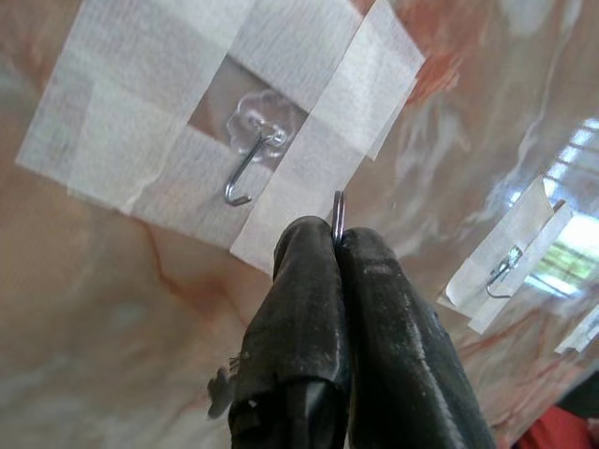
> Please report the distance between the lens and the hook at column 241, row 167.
The depth is 127mm.
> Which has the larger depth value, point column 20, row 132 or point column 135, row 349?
Point column 135, row 349 sits farther back.
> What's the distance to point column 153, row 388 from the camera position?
Point column 153, row 388 sits about 155mm away.
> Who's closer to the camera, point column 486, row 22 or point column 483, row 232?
Point column 486, row 22.
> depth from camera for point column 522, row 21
Approximately 151mm.
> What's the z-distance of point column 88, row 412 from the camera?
It's about 145mm away.
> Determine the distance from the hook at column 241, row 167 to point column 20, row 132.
60mm
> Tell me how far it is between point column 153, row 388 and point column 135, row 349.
It's about 25mm.
